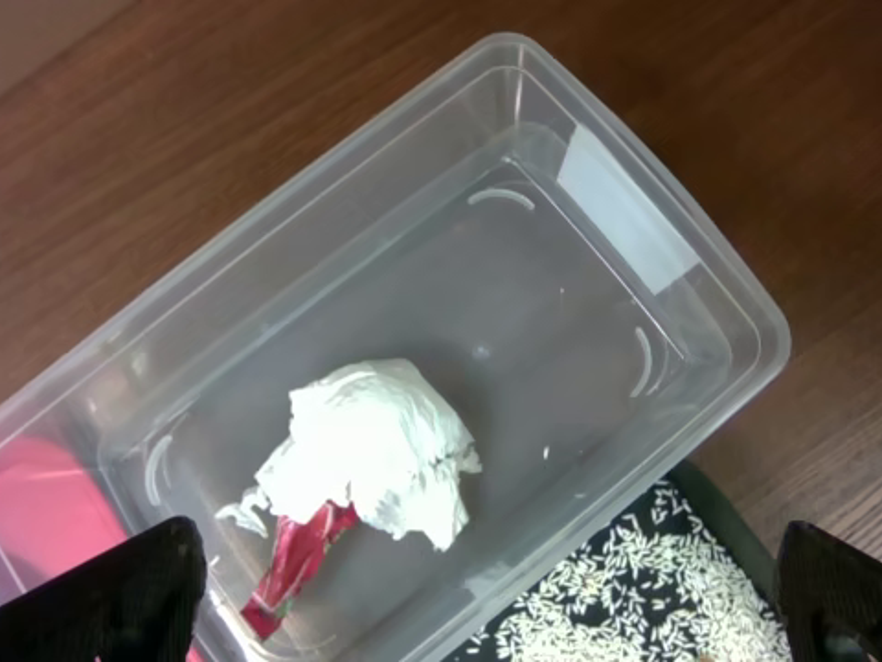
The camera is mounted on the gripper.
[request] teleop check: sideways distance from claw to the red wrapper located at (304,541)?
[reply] 9.4 cm left, roughly.
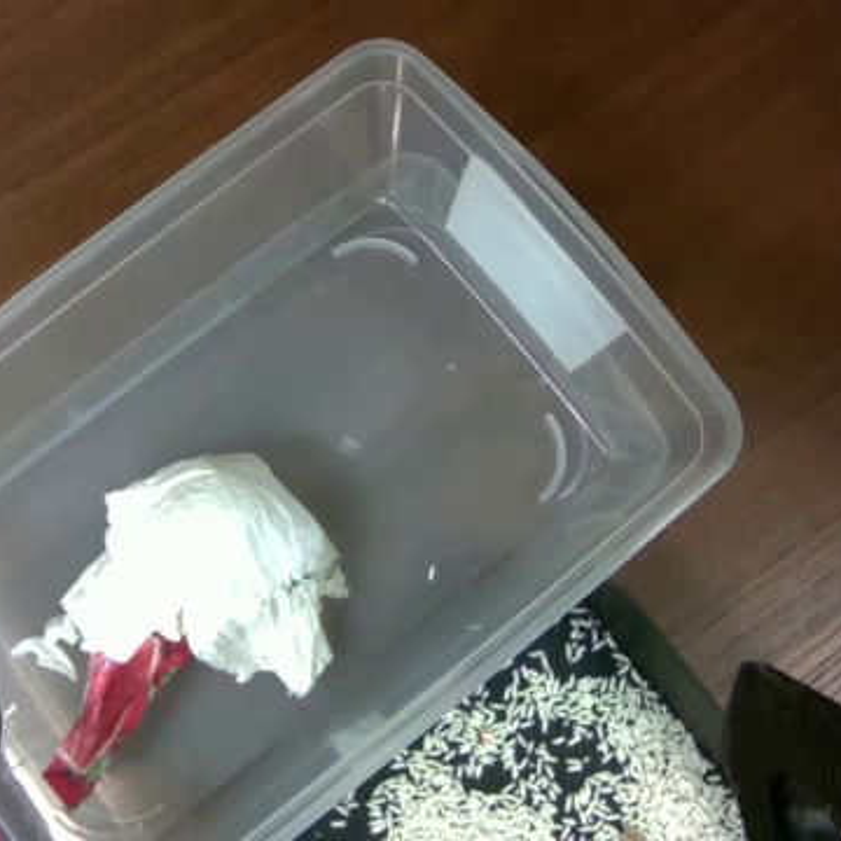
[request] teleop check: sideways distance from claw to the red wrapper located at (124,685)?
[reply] 9.4 cm left, roughly.
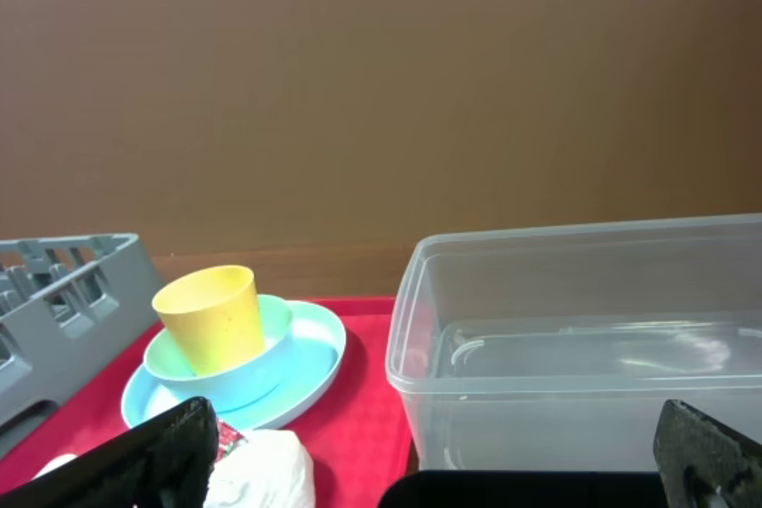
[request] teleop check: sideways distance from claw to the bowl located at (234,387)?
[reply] 15.1 cm left, roughly.
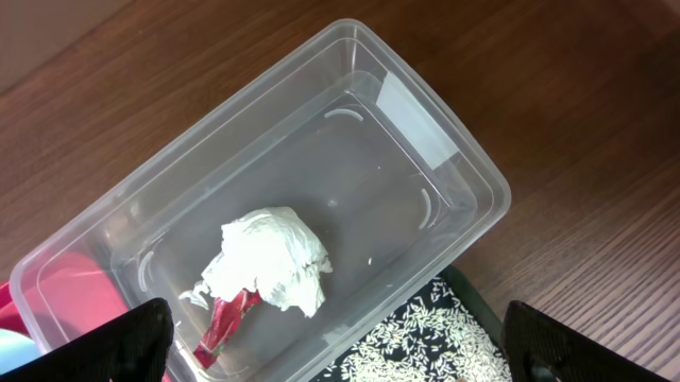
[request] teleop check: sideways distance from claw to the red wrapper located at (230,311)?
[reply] 9.4 cm left, roughly.
